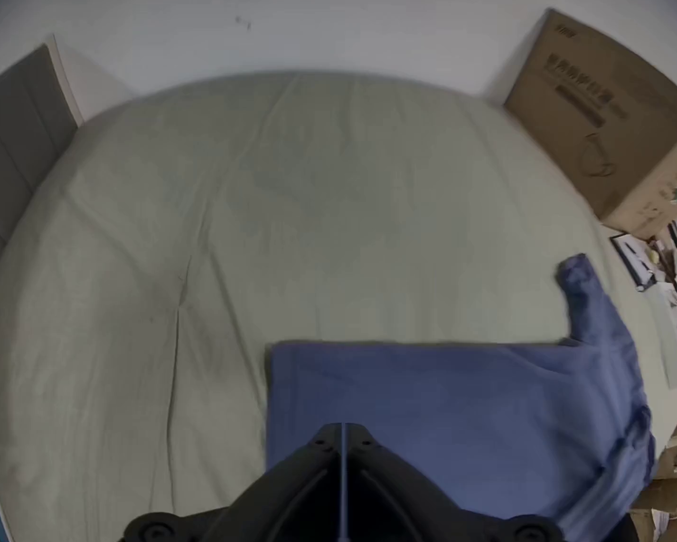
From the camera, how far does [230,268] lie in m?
0.279

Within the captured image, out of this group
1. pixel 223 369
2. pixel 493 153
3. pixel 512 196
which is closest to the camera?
pixel 223 369

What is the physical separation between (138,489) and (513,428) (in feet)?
1.291

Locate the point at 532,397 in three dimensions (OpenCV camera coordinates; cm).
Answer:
(22.7, 13.9, 23.5)

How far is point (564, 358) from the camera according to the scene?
0.259 metres

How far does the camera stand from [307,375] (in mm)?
229

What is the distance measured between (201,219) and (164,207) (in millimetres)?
71

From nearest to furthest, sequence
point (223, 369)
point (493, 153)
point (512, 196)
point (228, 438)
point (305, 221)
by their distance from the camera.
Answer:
point (228, 438) → point (223, 369) → point (305, 221) → point (512, 196) → point (493, 153)

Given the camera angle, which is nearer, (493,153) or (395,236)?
(395,236)

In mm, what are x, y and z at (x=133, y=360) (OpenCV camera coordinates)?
(-212, 83, 214)

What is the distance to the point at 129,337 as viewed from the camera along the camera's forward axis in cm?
22.5

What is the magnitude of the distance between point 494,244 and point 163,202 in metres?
0.472

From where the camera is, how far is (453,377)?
0.240 m

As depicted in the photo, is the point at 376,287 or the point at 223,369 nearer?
the point at 223,369

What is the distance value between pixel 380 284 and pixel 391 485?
0.238 m

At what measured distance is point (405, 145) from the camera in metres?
0.447

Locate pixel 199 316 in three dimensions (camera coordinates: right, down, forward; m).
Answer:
(-0.140, 0.042, 0.247)

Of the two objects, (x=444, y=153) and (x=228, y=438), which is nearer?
(x=228, y=438)

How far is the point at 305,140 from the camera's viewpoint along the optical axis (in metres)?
0.417

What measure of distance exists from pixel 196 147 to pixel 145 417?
40.7cm

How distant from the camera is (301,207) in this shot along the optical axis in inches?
13.17

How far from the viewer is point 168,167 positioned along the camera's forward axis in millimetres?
361

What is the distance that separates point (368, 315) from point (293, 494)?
0.713 ft
